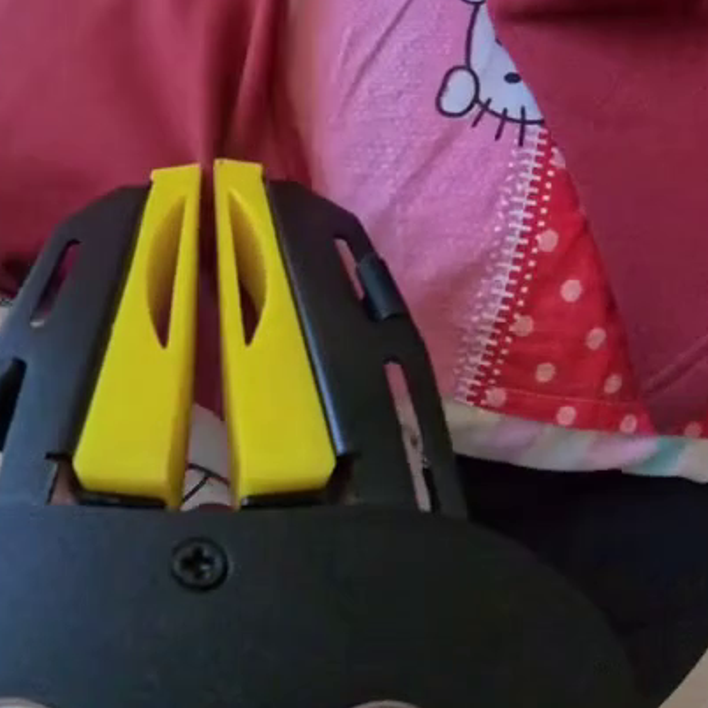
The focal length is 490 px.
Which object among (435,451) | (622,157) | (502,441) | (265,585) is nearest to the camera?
(265,585)

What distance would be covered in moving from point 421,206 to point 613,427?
0.335 ft

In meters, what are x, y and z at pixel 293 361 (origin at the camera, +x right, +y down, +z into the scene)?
(-0.009, 0.001, 0.079)

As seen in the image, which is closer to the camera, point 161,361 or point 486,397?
point 161,361

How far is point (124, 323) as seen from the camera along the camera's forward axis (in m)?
0.074

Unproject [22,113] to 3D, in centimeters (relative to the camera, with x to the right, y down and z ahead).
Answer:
(-13.5, -9.3, 15.3)

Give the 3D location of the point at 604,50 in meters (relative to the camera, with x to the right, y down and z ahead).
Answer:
(0.088, -0.086, 0.133)

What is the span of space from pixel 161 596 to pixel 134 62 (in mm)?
183

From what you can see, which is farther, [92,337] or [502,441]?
[502,441]

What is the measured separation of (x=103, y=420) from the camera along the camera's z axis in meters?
0.065

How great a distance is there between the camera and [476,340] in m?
0.165

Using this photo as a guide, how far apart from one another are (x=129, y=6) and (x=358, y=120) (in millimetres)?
112

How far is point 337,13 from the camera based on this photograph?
0.512 feet

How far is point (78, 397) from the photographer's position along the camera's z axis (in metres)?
0.065

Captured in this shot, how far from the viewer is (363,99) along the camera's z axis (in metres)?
0.154

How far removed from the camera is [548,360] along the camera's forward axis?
16.4 cm

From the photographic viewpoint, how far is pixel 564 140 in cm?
14.7

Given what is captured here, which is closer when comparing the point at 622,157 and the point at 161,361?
the point at 161,361

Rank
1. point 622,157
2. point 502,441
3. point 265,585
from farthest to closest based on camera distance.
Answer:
point 502,441, point 622,157, point 265,585

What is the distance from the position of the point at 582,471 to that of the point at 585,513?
17 mm

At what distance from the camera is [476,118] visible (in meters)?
0.151
